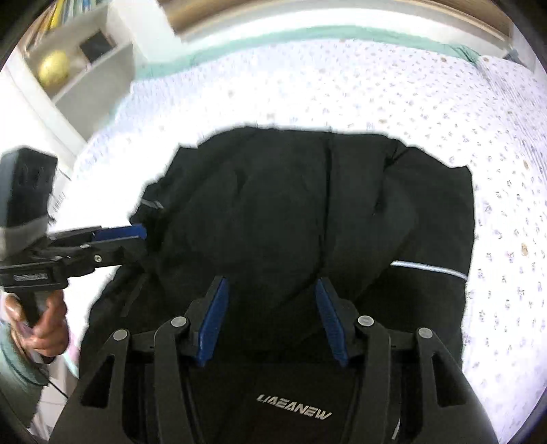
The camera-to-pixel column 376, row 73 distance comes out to 36.8 cm.
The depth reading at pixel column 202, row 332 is 7.1 cm.
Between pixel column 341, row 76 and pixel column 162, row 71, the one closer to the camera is pixel column 341, row 76.
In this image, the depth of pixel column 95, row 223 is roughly 40.9 cm.
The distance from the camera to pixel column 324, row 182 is 20.1 cm.
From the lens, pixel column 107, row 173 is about 51.5 cm away.
